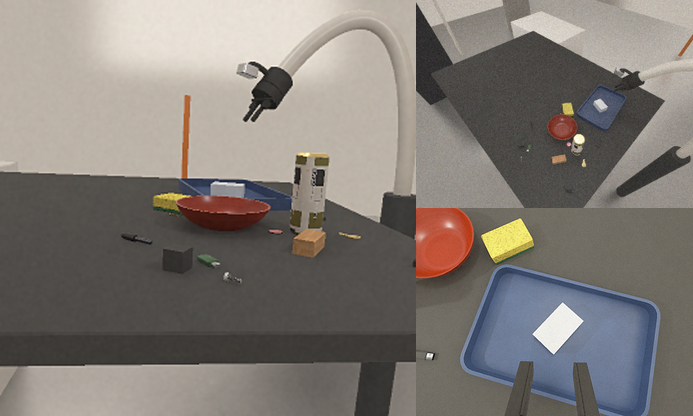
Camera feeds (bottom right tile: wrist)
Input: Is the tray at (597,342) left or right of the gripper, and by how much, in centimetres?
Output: It comes to 8.0 cm right.
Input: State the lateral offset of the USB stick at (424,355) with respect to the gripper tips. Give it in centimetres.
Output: About 23.3 cm left, I think.
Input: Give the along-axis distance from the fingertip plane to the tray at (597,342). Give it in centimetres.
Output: 15.5 cm in the pointing direction.
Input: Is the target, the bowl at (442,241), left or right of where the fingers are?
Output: I'd say left.
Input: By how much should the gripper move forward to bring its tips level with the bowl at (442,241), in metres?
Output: The bowl at (442,241): 0.284 m.
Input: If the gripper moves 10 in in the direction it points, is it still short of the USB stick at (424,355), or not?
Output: No.
